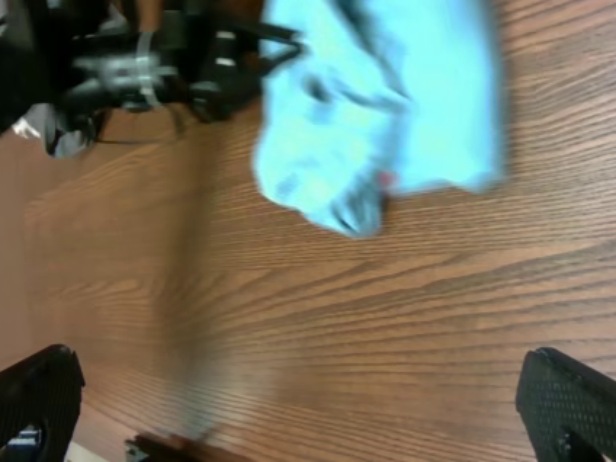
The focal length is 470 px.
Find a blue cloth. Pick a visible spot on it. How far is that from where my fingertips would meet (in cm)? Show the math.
Where the fingertips would meet: pixel (298, 371), depth ≈ 9.5 cm
Blue cloth: pixel (385, 100), depth ≈ 29.3 cm
Ahead = object depth - fingertip depth = 29.3 - 9.5 = 19.8 cm
Right of the fingertips ≈ 5.4 cm
Down from the fingertips ≈ -9.6 cm
Distance = sqrt(ahead^2 + right^2 + down^2) = sqrt(19.8^2 + 5.4^2 + (-9.6)^2) = 22.7 cm
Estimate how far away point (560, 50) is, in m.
0.253
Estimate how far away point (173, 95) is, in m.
0.351
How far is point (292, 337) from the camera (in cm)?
40.9
